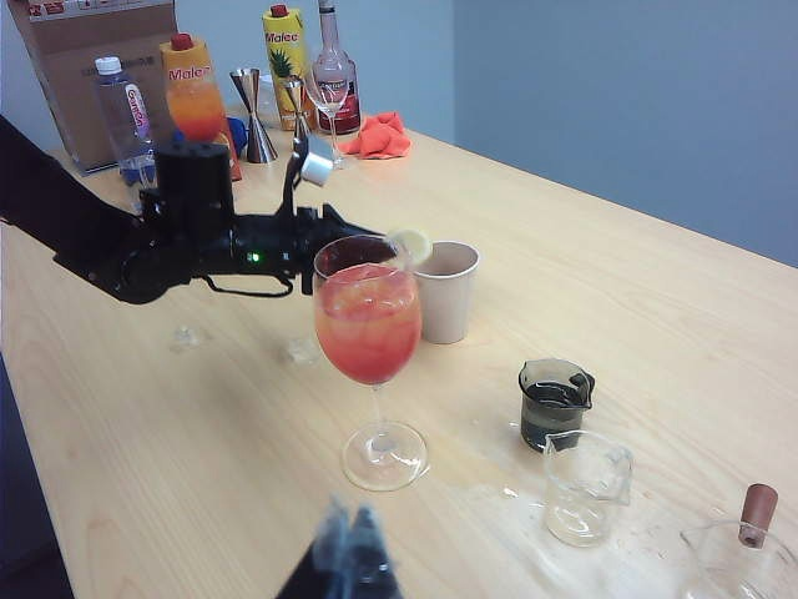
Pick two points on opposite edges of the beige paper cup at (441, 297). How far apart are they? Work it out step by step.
Actual span ≈ 11.2 cm
Endpoints: (434, 342), (451, 240)
Apparent span = √((451 − 434)² + (342 − 240)²) = 103 px
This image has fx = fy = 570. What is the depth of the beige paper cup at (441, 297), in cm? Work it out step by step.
Depth = focal length × actual span / apparent span = 570 × 11.2 / 103 = 62.0 cm
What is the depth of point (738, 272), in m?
0.69
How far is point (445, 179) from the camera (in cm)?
98.6
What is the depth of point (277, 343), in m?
0.64
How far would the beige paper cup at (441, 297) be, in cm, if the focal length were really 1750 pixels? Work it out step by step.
Depth = focal length × actual span / apparent span = 1750 × 11.2 / 103 = 190.3 cm
